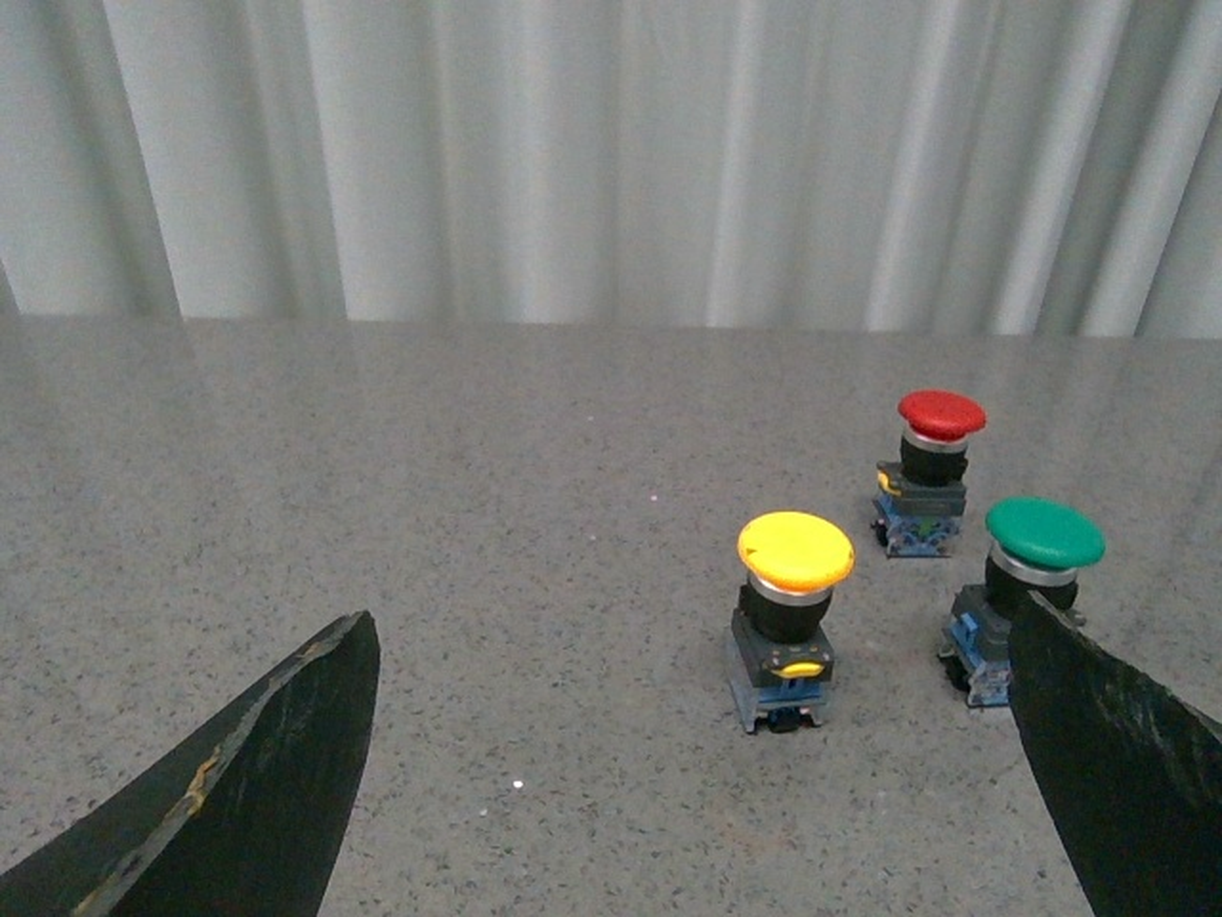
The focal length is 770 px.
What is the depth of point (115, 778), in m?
0.259
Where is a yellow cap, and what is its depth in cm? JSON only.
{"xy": [795, 553], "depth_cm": 25.4}
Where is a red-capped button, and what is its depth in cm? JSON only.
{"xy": [940, 415], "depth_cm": 34.0}
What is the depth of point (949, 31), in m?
0.557
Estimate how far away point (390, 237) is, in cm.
64.3
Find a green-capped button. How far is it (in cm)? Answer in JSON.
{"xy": [1041, 533], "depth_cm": 26.5}
